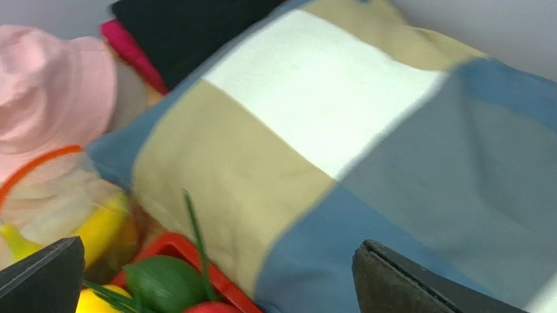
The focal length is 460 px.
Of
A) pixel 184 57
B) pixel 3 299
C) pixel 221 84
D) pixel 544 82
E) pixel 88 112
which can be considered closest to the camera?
pixel 3 299

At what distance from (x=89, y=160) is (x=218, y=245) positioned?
21.2 cm

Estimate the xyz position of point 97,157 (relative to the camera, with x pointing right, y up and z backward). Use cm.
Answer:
(-21.6, -0.1, -53.1)

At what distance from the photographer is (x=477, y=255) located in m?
0.337

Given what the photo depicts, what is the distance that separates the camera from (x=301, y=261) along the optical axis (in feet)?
1.202

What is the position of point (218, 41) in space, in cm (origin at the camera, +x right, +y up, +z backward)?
(-8.7, 16.2, -66.1)

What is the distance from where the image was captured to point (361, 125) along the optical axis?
1.359 feet

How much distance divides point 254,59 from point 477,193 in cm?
25.0

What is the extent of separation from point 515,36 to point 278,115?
271 millimetres

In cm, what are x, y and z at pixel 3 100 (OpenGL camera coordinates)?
(-33.3, 6.9, -52.8)

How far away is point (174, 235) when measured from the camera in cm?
47.2

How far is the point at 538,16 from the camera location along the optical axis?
0.491 m

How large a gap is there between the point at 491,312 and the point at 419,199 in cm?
28.6

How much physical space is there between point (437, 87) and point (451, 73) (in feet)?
0.073

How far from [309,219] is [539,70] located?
31.3cm

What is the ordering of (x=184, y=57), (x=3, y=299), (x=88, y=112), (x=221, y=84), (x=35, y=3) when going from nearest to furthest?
(x=3, y=299) < (x=221, y=84) < (x=88, y=112) < (x=184, y=57) < (x=35, y=3)

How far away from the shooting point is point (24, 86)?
0.527 meters

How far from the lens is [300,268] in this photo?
36.5 cm

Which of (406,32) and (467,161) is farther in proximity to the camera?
(406,32)

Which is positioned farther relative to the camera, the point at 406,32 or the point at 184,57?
the point at 184,57

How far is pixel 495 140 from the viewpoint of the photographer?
0.379m

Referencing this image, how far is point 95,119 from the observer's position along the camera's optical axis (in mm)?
610

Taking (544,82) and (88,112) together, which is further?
(88,112)
